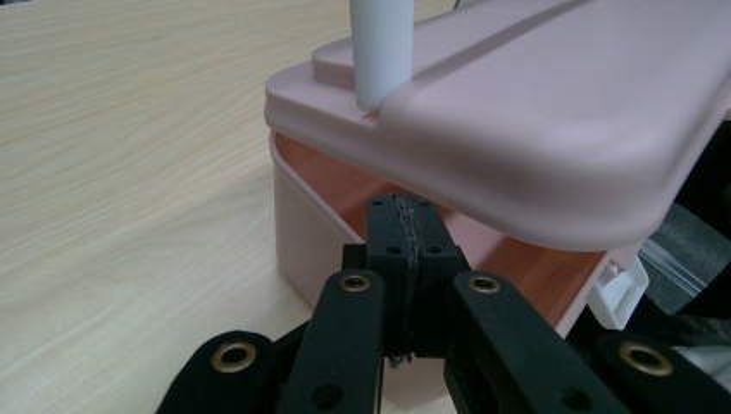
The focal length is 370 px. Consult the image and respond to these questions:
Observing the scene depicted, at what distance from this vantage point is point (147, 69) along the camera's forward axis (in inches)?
14.60

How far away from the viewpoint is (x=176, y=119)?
1.116ft

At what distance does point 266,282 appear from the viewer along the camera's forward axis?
0.883ft

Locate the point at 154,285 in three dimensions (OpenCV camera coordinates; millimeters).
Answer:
(-142, 54, 252)

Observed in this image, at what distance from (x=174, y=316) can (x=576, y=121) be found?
249 mm

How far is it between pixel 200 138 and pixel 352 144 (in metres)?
0.246

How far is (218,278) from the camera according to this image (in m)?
0.263

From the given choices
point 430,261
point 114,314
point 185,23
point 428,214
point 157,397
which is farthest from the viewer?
point 185,23

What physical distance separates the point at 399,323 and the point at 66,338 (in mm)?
241

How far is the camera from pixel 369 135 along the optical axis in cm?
12.8

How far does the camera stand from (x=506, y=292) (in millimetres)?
71

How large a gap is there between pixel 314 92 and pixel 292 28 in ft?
1.201

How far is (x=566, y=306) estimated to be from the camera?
17.1cm

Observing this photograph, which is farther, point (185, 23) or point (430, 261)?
point (185, 23)

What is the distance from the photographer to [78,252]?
25.5 centimetres

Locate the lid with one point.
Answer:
(535, 121)

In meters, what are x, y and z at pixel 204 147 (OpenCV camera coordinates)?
(-0.141, -0.052, 0.328)

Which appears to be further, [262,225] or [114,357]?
[262,225]
